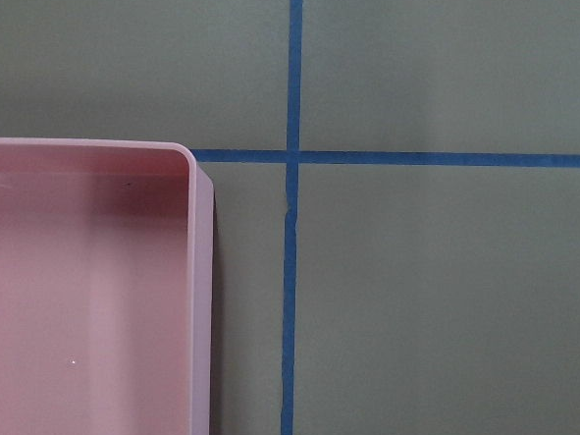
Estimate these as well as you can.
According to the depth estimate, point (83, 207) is 14 inches from the camera.
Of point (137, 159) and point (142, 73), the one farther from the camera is point (142, 73).
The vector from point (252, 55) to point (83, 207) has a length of 7 inches.
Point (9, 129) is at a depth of 15 inches.
